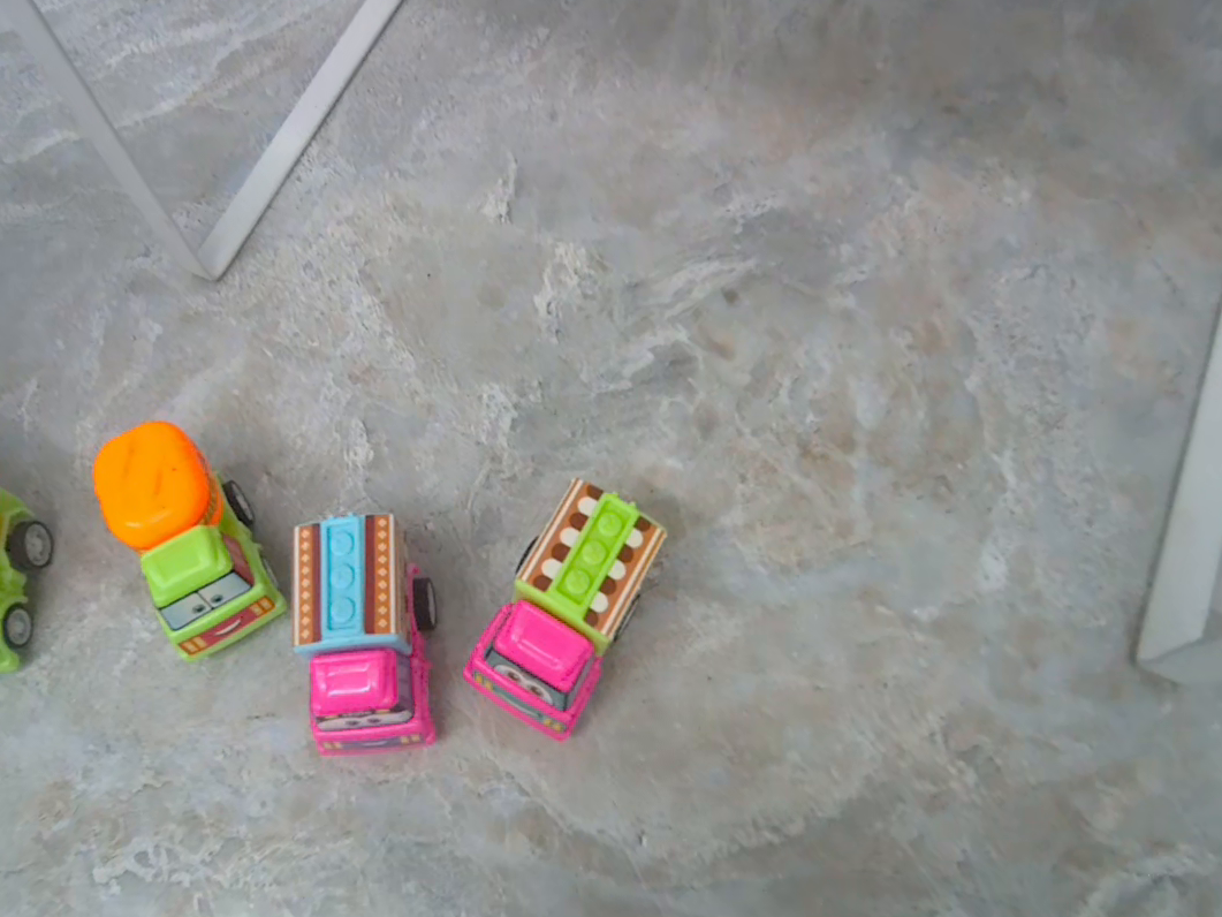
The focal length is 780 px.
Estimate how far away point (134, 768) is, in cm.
20.3
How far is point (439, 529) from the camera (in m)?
0.216
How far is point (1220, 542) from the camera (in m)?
0.190
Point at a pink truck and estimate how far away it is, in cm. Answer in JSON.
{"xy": [361, 591], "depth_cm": 17.6}
